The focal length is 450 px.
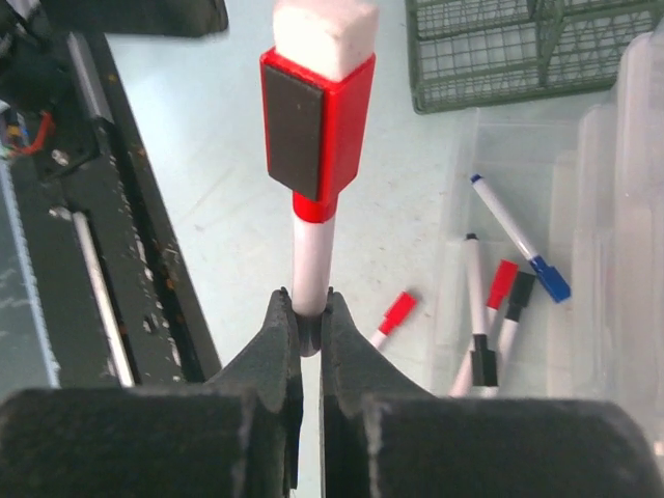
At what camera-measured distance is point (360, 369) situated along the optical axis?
84 mm

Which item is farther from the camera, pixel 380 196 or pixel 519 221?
pixel 380 196

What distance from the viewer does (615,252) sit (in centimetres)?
19.3

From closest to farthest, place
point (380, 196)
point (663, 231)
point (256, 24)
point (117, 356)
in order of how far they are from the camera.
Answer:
1. point (663, 231)
2. point (380, 196)
3. point (117, 356)
4. point (256, 24)

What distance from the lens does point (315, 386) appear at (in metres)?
0.086

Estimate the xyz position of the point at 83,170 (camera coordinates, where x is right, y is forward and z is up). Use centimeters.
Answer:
(-24.4, 42.9, 7.7)

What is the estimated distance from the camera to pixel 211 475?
0.099 ft

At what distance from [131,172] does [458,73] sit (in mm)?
308

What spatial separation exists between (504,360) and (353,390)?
0.259 m

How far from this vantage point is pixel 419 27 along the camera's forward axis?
372 mm

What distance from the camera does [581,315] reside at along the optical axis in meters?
0.247

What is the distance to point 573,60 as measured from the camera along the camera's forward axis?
341 mm

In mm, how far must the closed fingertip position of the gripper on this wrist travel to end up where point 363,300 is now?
201

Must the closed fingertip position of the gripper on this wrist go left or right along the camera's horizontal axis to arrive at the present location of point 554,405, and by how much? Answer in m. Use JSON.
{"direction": "right", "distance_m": 0.023}

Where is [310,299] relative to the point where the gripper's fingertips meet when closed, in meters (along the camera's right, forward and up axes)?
(0.001, -0.037, 0.004)

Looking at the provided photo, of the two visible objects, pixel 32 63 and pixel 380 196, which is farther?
pixel 32 63

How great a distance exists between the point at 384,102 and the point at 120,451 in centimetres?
37.0

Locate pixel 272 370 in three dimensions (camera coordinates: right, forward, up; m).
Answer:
(-0.011, 0.082, -0.023)

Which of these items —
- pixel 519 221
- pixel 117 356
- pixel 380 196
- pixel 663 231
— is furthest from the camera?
pixel 117 356

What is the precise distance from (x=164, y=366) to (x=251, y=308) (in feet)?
0.300

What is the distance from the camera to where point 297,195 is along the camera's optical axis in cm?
8.2

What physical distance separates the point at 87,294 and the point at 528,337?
0.372 m

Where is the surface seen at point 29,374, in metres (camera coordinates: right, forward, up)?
(-0.281, 0.402, -0.116)

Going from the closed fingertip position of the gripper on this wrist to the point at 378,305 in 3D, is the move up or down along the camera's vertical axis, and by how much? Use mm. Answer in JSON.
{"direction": "down", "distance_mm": 26}

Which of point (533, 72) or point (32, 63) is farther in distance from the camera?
point (32, 63)

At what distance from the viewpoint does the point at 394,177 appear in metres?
0.358

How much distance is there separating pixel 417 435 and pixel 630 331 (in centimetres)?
19.1
